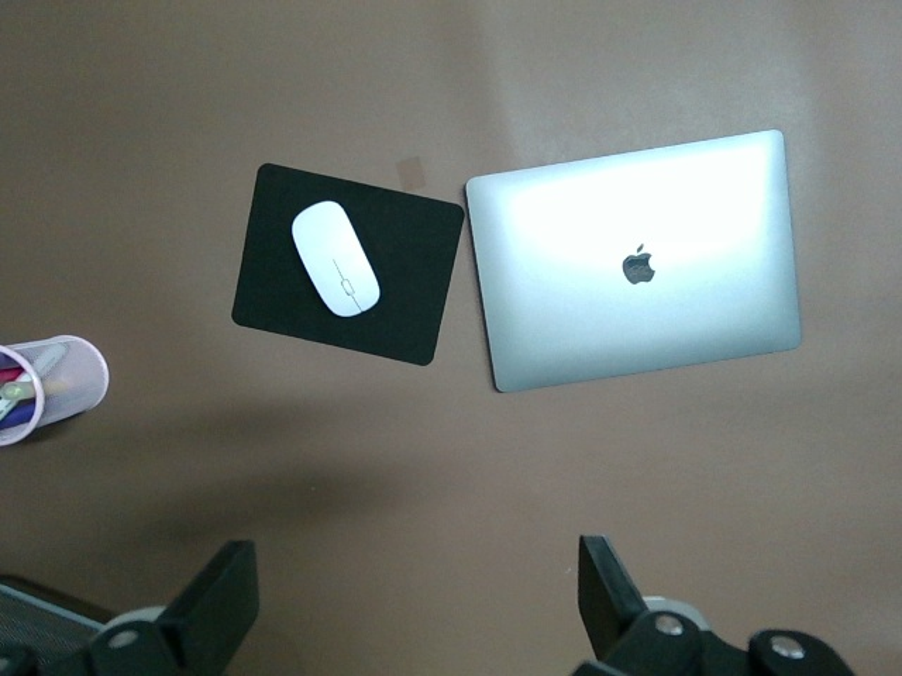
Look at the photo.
- With depth held fixed, what translation aligns the gripper with the laptop?
(A) left: 0.188 m, up: 0.110 m
(B) right: 0.188 m, up: 0.110 m
(C) left: 0.188 m, down: 0.110 m
(D) right: 0.188 m, down: 0.110 m
- B
- How far forward of the tool tip is the laptop, along the tool axis?
(A) 0.191 m
(B) 0.372 m
- B
